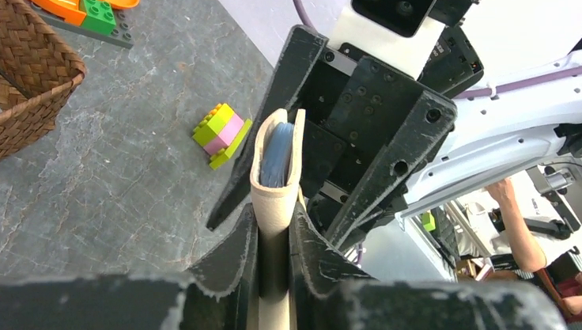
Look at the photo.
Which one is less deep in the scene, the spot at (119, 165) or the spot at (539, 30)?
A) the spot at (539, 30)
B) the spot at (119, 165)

B

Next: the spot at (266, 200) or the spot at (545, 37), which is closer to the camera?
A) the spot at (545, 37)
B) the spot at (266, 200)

B

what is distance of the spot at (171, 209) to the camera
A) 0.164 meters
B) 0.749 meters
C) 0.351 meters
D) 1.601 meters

C

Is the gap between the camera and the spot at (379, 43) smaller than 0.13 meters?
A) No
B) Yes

A

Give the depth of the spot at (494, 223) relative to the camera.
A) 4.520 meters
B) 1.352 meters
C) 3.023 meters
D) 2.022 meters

B

